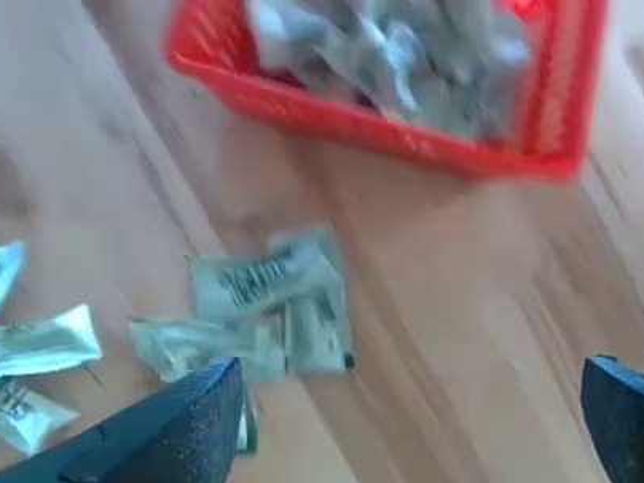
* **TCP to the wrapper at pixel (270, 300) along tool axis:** 10.7 cm
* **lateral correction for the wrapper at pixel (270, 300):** left
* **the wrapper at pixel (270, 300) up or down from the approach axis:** down
